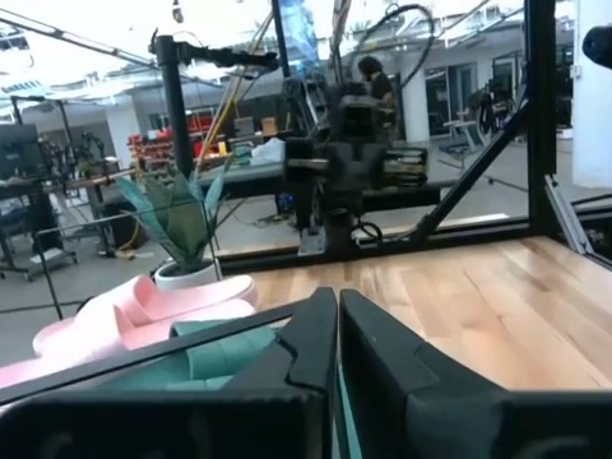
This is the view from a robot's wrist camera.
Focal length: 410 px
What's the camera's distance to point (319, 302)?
The depth is 4 in.
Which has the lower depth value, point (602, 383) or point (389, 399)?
Point (389, 399), I think.
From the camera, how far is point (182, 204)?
I'd estimate 23 in.
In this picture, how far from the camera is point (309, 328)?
Its depth is about 3 in.
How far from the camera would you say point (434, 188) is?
It's 30 in away.
